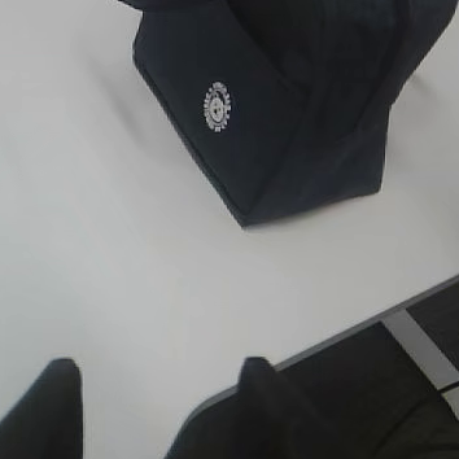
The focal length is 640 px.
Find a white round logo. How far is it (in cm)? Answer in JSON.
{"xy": [215, 108], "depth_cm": 46.5}
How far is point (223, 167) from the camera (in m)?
0.479
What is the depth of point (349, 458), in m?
0.084
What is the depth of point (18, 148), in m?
0.528
